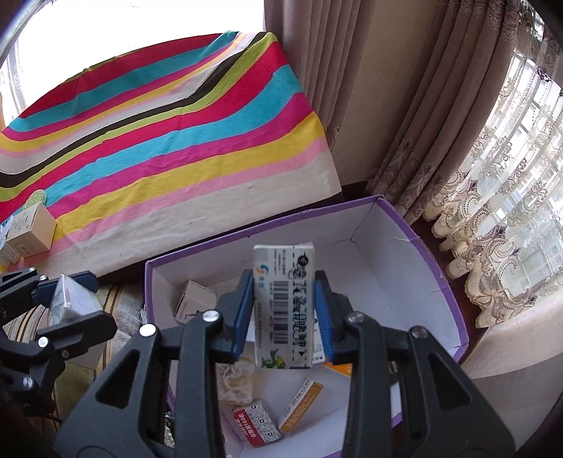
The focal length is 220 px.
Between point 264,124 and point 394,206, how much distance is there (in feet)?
2.613

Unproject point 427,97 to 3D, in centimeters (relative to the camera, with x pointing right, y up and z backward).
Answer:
(51.4, 44.0, -56.6)

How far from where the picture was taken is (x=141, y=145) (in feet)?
0.974

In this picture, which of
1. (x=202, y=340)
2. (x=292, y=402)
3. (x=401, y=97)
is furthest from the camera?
(x=401, y=97)

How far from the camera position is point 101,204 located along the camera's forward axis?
0.716 feet

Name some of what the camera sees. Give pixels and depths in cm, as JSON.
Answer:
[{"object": "white medicine carton", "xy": [283, 310], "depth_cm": 10.5}, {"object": "open purple box", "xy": [454, 317], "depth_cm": 18.8}]

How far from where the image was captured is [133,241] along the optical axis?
0.654ft

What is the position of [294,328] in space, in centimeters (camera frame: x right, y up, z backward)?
(0.5, -5.7, -10.3)

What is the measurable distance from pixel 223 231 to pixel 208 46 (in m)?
0.597

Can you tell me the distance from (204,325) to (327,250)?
0.288 meters

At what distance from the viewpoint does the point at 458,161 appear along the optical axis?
1.915 ft

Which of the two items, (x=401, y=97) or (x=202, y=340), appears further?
(x=401, y=97)

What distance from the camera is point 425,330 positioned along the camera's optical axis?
0.212 ft

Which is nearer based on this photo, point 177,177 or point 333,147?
point 177,177

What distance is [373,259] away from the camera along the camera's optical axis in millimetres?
321

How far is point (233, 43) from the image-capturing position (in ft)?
1.371

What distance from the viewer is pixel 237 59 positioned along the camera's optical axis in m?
0.347
